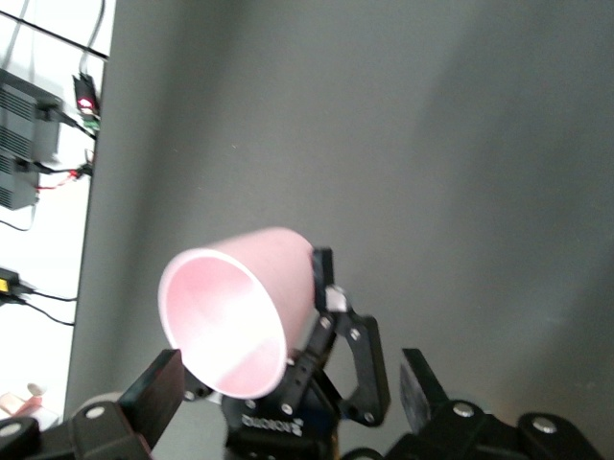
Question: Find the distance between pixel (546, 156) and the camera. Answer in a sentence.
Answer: Measured from the camera, pixel (546, 156) is 52.3 centimeters away.

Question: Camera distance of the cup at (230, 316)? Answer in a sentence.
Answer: In this image, the depth of the cup at (230, 316) is roughly 25.9 centimeters.

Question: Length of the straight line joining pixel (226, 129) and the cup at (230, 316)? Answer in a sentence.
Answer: The real-world distance between pixel (226, 129) and the cup at (230, 316) is approximately 41.3 centimeters.

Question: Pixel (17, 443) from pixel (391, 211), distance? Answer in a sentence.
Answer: A straight line from pixel (17, 443) to pixel (391, 211) would be 54.6 centimeters long.

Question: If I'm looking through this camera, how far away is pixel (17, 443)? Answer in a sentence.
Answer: Pixel (17, 443) lies at roughly 9.4 centimeters from the camera.

